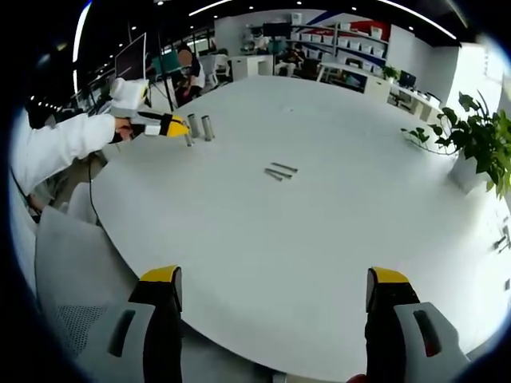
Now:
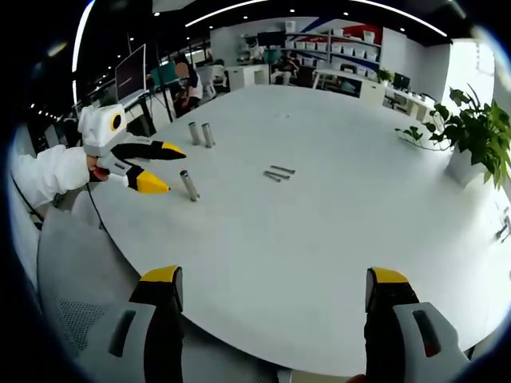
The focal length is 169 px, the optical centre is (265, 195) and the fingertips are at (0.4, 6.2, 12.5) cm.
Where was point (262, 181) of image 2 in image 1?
[263, 179]
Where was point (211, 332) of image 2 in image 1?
[208, 336]
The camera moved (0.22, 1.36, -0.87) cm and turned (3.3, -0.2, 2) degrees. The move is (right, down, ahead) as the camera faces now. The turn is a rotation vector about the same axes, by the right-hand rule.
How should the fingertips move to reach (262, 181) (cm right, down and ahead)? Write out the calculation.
Same point in image 1: (263, 179)
Lens distortion: small
Without the rotation = (263, 179) rotated by (-3.3, 0.2, -2) degrees = (263, 189)
Parallax in y = 189 − 181 = 8 px, too small to triangulate
Estimated depth ≈ 31.3 cm
Right of the camera = (x − centre x) × depth / focal length = (262 − 265) × 31.3 / 169 = -0.6 cm
Down from the camera = (y − centre y) × depth / focal length = (181 − 195) × 31.3 / 169 = -2.6 cm
Offset = (right, down, depth) − fingertips = (-0.6, -2.6, 31.3) − (0.4, 6.2, 12.5) = (-1.0, -8.8, 18.8) cm
Would closing now pinch that exact spot? no
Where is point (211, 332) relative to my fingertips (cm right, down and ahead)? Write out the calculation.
Same point in image 1: (208, 336)
Lens distortion: too large to triangulate
Estimated depth ≈ 14.3 cm
Right of the camera ≈ -6.3 cm
Down from the camera ≈ 16.2 cm
Offset = (right, down, depth) − fingertips = (-6.3, 16.2, 14.3) − (0.4, 6.2, 12.5) = (-6.7, 10.0, 1.8) cm
Would closing now pinch that exact spot? no
